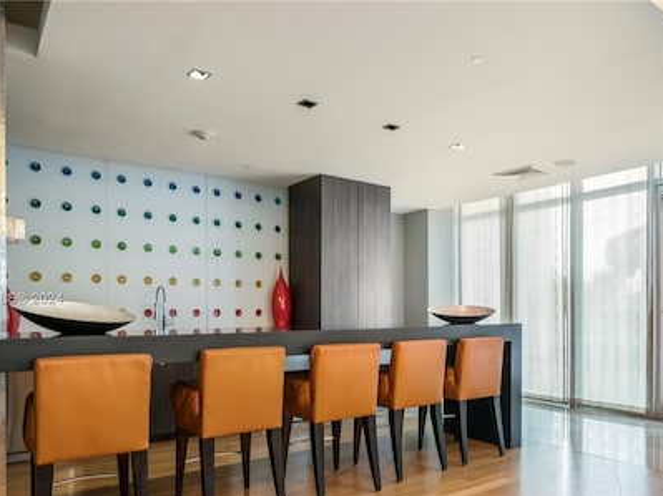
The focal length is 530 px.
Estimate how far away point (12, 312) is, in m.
3.65
